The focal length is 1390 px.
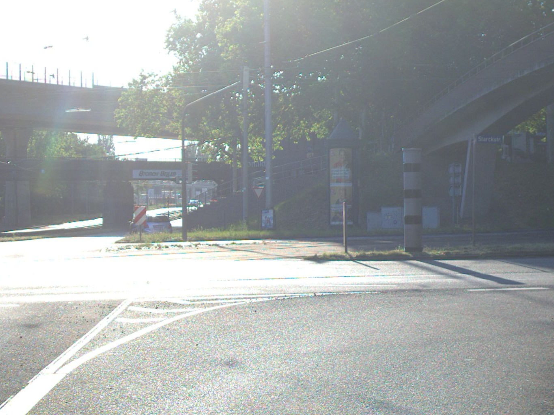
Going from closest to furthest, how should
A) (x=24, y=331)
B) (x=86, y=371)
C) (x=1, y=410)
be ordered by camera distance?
1. (x=1, y=410)
2. (x=86, y=371)
3. (x=24, y=331)

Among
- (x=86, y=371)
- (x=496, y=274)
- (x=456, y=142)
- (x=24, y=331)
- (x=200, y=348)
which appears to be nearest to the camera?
(x=86, y=371)

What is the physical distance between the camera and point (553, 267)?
93.5ft

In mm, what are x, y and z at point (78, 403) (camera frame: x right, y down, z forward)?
(-1454, 1432, 10216)

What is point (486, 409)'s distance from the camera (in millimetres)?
10219

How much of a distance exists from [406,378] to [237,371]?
1483mm

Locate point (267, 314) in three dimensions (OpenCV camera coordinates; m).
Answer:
(-0.12, 1.37, 17.93)

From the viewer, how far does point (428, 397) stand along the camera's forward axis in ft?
35.4

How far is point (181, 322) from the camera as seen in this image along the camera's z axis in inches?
660

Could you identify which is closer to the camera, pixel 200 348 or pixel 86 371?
pixel 86 371

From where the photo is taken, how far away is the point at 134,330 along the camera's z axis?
51.4 feet

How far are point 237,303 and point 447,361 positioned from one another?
22.3 ft

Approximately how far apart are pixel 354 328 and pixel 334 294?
4.98 metres

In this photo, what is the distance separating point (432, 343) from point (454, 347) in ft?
1.28

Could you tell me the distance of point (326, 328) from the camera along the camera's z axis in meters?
16.1

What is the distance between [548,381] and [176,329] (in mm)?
5324

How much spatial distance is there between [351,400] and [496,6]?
64.6m

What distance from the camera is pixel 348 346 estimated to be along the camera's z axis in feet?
46.7

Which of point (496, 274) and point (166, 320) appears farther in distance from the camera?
point (496, 274)

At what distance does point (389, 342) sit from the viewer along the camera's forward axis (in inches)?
575

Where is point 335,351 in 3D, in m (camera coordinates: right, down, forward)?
(0.58, 1.40, 13.70)

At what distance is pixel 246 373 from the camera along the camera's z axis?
12.0m

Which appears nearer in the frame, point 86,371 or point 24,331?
point 86,371
